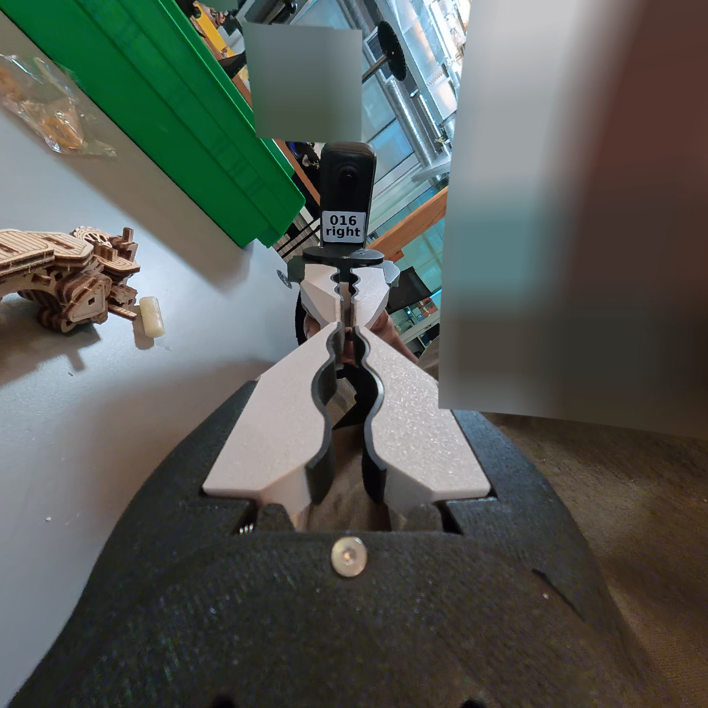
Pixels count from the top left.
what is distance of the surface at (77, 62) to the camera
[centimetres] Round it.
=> 25 cm from the camera.
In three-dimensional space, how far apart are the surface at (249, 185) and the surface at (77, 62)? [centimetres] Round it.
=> About 15 cm apart.
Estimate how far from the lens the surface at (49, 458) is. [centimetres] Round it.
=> It's 10 cm away.
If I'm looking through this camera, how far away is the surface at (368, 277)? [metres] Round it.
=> Around 0.22 m.
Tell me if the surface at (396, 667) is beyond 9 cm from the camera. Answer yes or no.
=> No.
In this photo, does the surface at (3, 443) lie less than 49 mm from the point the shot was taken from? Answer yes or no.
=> No.
